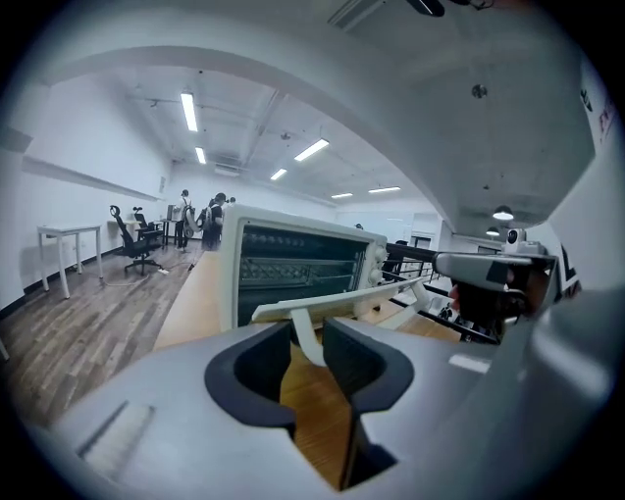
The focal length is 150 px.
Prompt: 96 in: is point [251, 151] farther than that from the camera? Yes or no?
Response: Yes.

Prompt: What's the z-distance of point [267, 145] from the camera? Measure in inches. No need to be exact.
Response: About 161 in.

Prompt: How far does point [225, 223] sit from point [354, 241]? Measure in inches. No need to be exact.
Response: About 12 in.

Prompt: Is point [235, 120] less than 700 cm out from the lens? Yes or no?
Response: Yes.

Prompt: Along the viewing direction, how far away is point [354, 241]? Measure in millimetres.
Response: About 376 mm.

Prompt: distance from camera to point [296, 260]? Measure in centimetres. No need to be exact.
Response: About 32 cm.

